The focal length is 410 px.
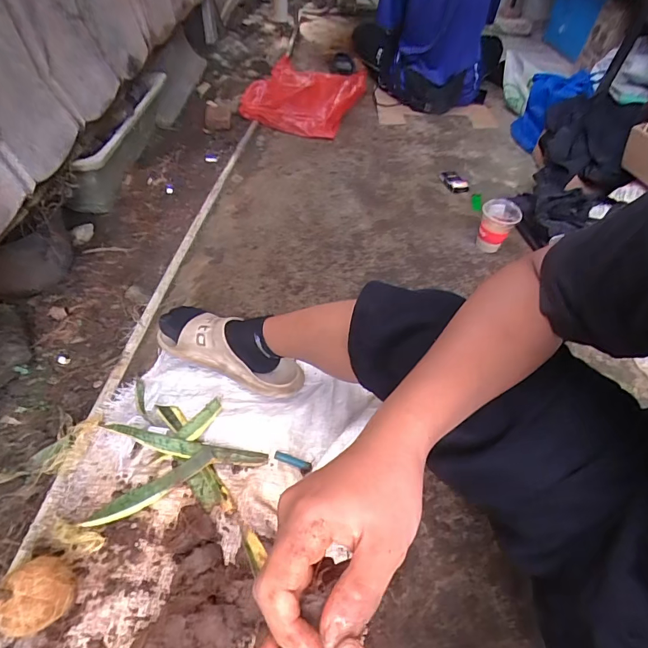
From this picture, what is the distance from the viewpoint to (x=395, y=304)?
0.46 m

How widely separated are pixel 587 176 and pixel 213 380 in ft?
4.01

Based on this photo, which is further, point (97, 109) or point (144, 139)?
point (144, 139)

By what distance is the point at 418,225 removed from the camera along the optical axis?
1.16m

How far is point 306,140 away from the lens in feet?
4.76

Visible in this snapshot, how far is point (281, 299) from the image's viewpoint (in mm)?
938

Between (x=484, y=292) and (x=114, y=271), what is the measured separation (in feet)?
2.75

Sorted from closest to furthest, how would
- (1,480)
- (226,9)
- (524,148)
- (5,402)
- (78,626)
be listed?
(78,626)
(1,480)
(5,402)
(226,9)
(524,148)

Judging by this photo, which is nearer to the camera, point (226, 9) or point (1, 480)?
point (1, 480)

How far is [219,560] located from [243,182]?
952 millimetres

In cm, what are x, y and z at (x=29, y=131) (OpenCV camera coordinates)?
(-44.5, -29.1, 62.0)

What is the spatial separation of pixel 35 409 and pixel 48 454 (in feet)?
0.34

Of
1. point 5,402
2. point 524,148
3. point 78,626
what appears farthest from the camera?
point 524,148

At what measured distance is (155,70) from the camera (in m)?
1.06

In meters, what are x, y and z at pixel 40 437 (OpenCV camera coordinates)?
(-0.475, 0.190, 0.687)

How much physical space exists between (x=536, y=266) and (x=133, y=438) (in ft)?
2.02

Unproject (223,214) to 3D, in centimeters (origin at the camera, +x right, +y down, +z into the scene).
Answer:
(-27.1, -29.5, 110.5)

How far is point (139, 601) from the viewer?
54.6cm

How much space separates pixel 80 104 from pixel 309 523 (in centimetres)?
81.8

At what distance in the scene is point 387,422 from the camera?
275 millimetres

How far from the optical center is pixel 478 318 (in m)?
0.35

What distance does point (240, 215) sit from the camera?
1114 millimetres

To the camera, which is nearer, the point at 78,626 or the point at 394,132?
the point at 78,626
